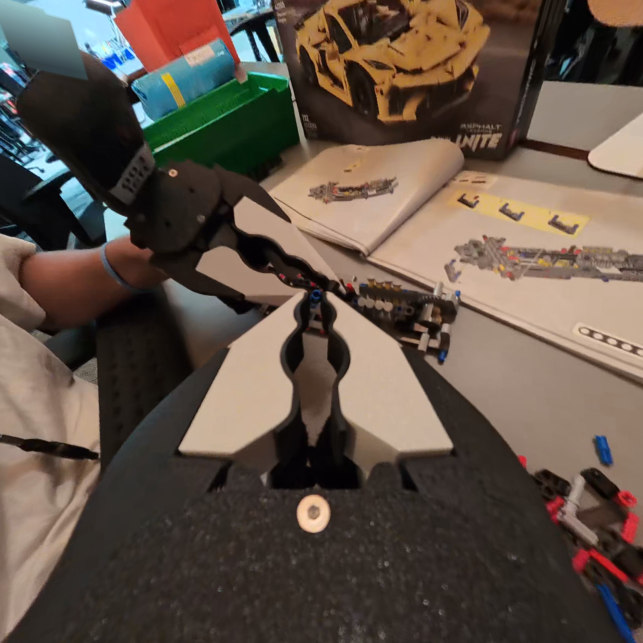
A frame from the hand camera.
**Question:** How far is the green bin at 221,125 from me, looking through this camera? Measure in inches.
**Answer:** 19.0 in

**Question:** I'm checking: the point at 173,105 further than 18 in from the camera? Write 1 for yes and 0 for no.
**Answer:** 1

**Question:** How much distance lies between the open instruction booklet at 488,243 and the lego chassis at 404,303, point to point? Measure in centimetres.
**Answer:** 12.3 cm

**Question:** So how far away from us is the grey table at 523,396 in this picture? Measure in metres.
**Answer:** 0.202 m

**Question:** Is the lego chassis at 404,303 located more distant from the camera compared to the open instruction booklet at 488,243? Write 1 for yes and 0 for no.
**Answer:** 0

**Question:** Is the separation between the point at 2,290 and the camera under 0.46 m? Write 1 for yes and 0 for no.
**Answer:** 1

